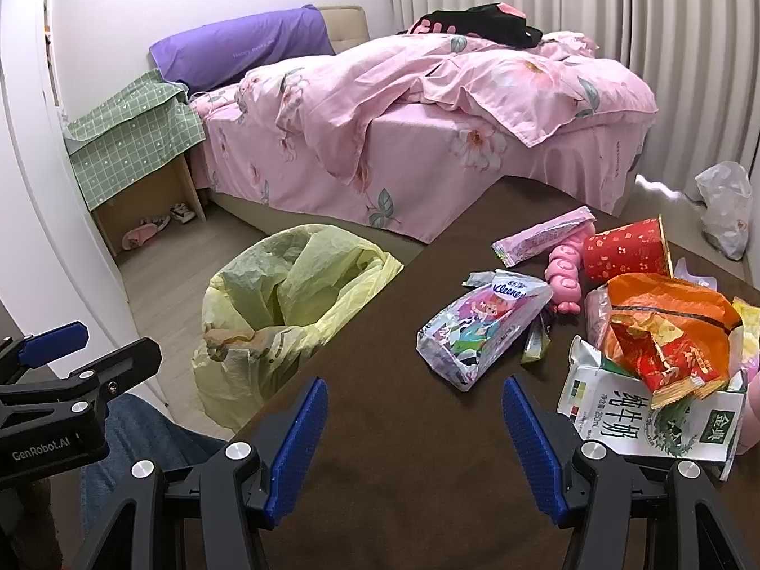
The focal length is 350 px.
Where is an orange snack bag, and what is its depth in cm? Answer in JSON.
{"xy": [667, 328], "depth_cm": 19.5}
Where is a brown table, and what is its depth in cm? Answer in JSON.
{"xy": [414, 507], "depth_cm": 18.2}
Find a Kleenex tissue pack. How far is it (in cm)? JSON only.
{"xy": [481, 328], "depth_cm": 25.6}
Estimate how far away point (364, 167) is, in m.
0.72
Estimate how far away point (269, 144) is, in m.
0.94
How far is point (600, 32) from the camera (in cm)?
138.9
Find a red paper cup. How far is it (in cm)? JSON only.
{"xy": [628, 252], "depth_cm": 26.5}
